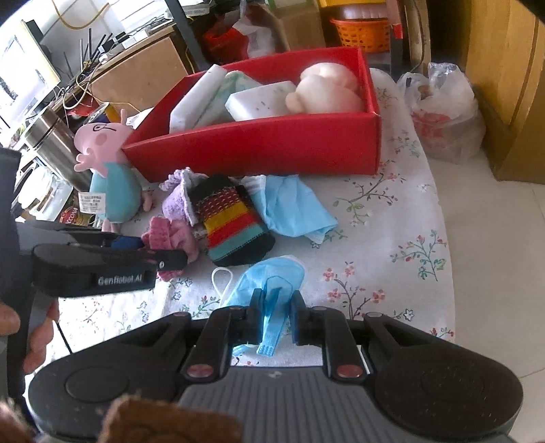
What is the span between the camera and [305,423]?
0.132 feet

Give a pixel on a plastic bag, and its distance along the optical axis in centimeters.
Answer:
[442,112], 36.7 centimeters

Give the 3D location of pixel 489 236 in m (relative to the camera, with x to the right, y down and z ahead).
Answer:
(0.479, -0.002, 0.415)

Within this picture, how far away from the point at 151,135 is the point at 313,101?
8.54 inches

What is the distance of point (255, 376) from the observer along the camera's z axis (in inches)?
2.18

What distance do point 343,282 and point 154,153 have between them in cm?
24.1

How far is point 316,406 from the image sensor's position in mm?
45

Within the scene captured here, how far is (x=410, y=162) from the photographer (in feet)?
0.76

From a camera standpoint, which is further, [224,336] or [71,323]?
[71,323]

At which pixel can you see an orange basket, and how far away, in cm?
(360,30), 53.7 cm

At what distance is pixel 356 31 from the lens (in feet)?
1.78

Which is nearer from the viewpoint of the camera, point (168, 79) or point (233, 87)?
point (233, 87)

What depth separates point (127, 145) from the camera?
0.25 metres

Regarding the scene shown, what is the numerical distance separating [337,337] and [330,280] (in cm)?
13.4

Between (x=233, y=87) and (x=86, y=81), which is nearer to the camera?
(x=233, y=87)

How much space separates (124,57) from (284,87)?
715 millimetres

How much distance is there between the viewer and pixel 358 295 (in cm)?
19.2

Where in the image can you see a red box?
(258, 150)

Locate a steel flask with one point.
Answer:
(57,150)

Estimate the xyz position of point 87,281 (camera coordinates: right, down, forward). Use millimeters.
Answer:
(-103, 24, 110)

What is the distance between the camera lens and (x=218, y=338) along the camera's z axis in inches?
2.83

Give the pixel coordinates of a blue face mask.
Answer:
[268, 279]
